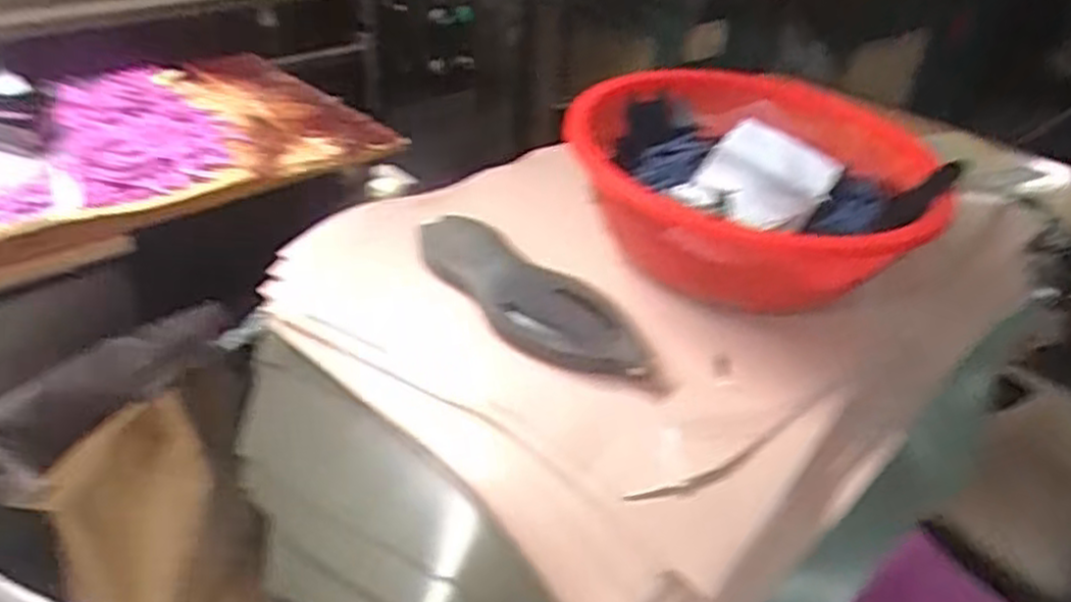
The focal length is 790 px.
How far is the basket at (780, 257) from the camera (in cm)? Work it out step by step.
Edges: (580, 162), (954, 201)
Actual span ≈ 41.3 cm
Span in pixels = √((954 - 580)² + (201 - 162)²) = 376 px
Distance from the camera = focal length × actual span / span in pixels = 790 × 41.3 / 376 = 86.8 cm
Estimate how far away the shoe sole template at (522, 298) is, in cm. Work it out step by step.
Edges: (419, 235), (651, 376)
Actual span ≈ 28.1 cm
Span in pixels = √((651 - 419)² + (376 - 235)²) = 271 px
Distance from the camera = focal length × actual span / span in pixels = 790 × 28.1 / 271 = 81.9 cm
